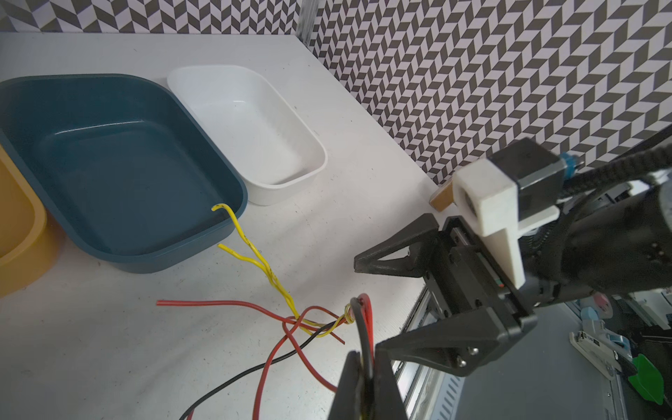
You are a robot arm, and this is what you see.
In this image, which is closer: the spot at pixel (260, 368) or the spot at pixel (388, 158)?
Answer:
spot at pixel (260, 368)
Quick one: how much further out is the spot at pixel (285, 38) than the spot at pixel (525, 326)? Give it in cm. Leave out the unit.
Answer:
59.5
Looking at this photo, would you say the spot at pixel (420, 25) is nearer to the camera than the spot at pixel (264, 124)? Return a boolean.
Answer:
False
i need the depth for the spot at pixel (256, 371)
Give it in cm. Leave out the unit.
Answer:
29.4
